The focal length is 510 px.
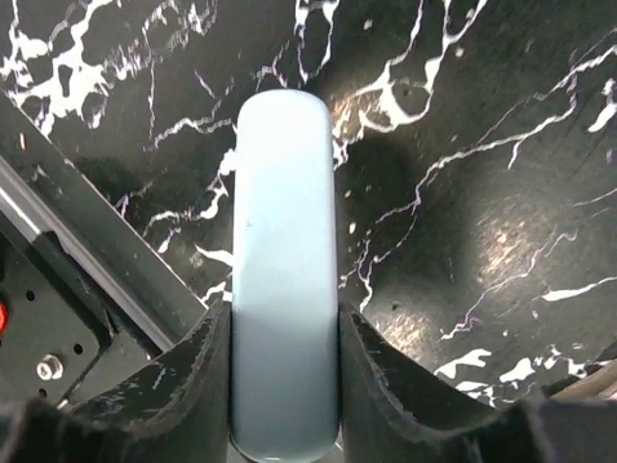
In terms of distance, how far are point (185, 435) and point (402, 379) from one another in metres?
0.038

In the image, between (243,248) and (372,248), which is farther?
(372,248)

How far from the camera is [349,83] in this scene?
22.0cm

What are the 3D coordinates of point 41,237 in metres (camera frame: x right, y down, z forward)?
(-0.147, 0.004, 0.273)

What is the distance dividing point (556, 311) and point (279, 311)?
5.32 inches

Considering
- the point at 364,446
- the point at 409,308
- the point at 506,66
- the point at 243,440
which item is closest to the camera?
the point at 364,446

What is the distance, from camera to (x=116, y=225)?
0.261 metres

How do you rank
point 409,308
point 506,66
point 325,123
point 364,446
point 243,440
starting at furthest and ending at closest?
point 409,308, point 506,66, point 325,123, point 243,440, point 364,446

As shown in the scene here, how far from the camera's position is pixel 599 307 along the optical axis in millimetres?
203

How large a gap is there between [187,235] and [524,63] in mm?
166

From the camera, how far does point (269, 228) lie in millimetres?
134

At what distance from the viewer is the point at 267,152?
0.140 m

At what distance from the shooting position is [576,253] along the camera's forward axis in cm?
20.3

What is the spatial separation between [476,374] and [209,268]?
0.133 m

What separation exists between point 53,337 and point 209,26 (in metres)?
0.181

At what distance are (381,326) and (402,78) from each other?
10.8cm

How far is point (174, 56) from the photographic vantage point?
0.788 ft

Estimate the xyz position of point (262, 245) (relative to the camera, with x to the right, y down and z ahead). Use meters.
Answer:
(-0.012, 0.004, 0.133)

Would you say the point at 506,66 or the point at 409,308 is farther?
the point at 409,308

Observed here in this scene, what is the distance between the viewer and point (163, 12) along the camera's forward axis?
239mm

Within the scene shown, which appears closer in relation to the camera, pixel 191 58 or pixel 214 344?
pixel 214 344

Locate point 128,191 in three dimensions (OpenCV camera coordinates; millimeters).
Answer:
(-92, -20, 256)

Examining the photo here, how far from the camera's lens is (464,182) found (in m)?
0.212
